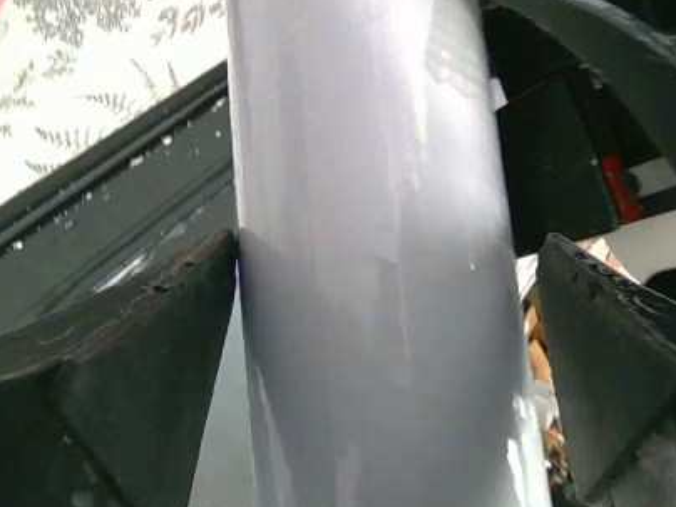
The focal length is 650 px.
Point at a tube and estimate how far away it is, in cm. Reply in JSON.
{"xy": [394, 420], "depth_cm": 12.2}
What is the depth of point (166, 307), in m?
0.105
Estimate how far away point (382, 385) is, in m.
0.123
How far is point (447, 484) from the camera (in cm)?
12.1
